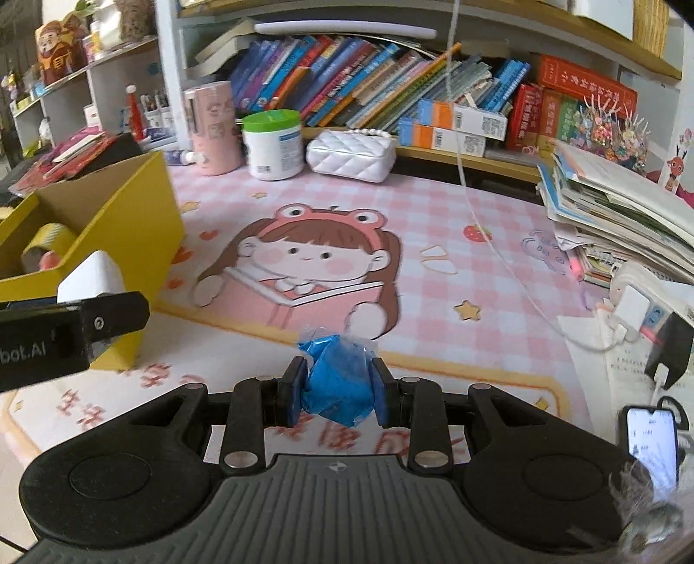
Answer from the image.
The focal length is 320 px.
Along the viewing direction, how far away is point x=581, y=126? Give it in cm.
Its depth is about 36.9 centimetres.
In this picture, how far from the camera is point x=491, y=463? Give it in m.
0.051 metres.
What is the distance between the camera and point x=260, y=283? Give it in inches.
It's 12.5 inches away.
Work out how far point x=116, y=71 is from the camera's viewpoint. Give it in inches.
Approximately 25.5 inches.
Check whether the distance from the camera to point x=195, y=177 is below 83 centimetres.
yes
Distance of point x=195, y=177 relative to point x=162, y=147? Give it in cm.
It comes to 31.6 centimetres.
